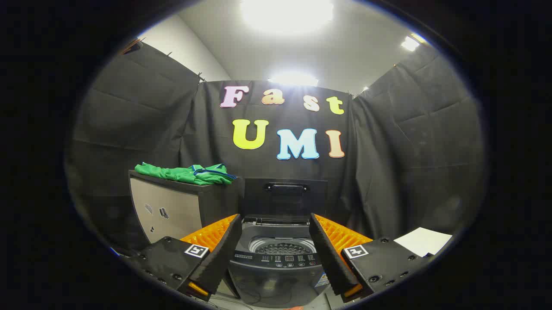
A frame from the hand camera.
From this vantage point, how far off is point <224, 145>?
1.122 m

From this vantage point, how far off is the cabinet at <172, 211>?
0.276 m

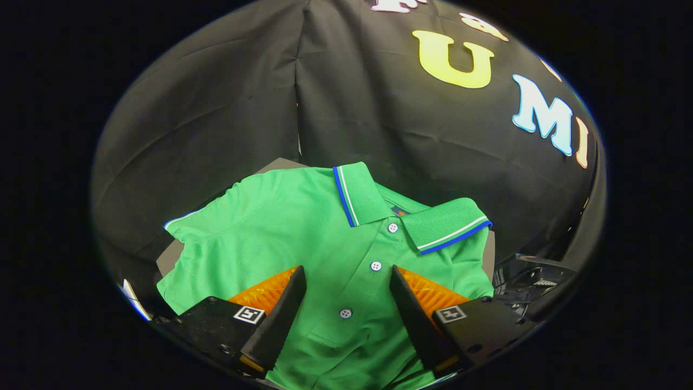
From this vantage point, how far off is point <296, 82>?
0.546 m

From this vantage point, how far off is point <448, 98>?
0.454 m

